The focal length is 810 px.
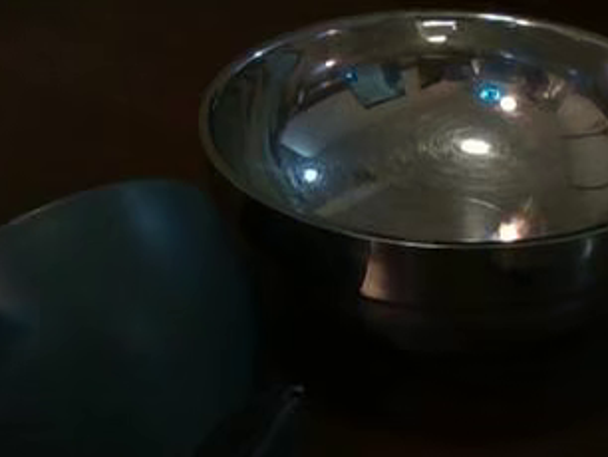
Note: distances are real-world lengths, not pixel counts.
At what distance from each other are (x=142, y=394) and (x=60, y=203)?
47 mm

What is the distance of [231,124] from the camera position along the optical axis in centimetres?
28.6

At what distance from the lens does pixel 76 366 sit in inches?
7.22

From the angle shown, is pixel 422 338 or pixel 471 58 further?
pixel 471 58

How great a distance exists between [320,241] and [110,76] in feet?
0.871

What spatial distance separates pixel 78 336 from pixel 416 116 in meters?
0.176

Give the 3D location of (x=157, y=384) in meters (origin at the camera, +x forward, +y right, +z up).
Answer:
(0.192, -0.034, -0.037)

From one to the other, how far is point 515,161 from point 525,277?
0.335 ft

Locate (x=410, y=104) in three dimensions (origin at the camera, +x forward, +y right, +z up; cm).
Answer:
(32.0, 4.3, 4.9)

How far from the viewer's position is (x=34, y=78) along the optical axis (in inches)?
17.66

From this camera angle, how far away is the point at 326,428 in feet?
0.783

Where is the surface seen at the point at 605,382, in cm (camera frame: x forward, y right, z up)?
(24.7, 9.8, -5.0)

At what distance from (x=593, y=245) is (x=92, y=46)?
35.1 cm

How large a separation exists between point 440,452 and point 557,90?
15.4 centimetres

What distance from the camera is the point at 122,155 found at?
0.386m

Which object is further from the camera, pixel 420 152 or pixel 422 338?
pixel 420 152

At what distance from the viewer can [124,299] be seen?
19.2 centimetres

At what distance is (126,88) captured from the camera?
436mm

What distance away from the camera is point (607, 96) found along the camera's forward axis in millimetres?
292

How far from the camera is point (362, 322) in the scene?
23.0 centimetres
